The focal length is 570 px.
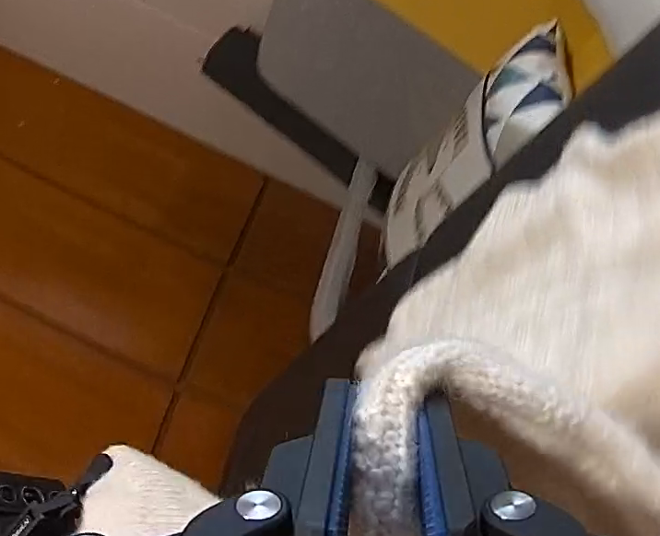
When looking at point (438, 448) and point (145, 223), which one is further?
point (145, 223)

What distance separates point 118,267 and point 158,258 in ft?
0.40

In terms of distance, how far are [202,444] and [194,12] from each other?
3.764ft

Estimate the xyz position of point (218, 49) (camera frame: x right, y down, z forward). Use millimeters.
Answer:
(-297, -557, 1356)

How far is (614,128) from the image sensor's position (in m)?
0.35

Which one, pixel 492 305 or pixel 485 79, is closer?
pixel 492 305

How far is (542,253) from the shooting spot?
1.120ft

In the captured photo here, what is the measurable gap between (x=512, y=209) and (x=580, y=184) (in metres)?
0.08

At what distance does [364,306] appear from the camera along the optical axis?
2.490 ft

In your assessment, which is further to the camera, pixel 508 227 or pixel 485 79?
pixel 485 79

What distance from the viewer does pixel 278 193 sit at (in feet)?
5.93

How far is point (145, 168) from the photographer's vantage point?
167.2 cm

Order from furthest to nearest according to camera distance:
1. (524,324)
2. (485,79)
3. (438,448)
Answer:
(485,79), (524,324), (438,448)

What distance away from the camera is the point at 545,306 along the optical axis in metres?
0.31

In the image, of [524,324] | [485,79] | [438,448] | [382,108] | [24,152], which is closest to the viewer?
[438,448]

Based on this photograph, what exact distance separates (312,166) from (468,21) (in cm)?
90.7

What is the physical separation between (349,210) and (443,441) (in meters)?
1.14

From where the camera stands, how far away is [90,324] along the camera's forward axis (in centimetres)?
140.7

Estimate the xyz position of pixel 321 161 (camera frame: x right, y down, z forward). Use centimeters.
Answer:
(-2.4, -27.1, 142.5)

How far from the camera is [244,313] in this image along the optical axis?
1.59m

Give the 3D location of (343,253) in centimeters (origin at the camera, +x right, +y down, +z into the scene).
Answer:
(2.7, -2.9, 115.7)

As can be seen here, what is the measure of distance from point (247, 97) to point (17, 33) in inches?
38.13

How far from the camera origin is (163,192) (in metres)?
1.66
